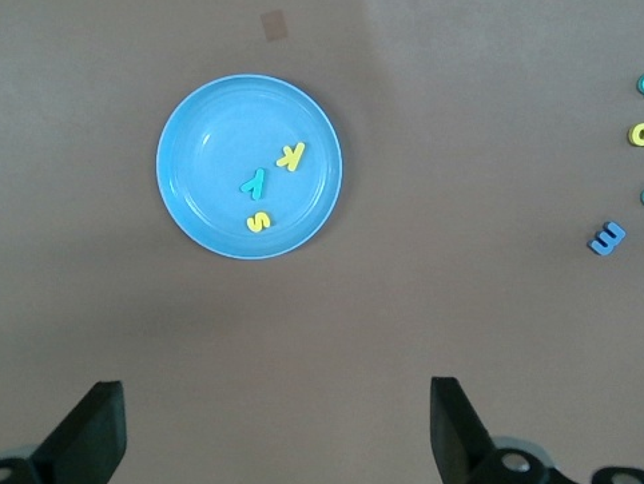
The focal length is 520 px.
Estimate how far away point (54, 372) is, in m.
0.611
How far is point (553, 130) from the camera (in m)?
0.568
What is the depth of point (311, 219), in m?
0.567
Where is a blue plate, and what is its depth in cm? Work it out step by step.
Pixel: (223, 173)
Edges: (156, 167), (341, 167)
Span in pixels = 341 − 156 = 185 px
Actual span ≈ 19.7 cm
Depth = focal length × actual span ÷ span in pixels = 520 × 19.7 ÷ 185 = 55.4 cm
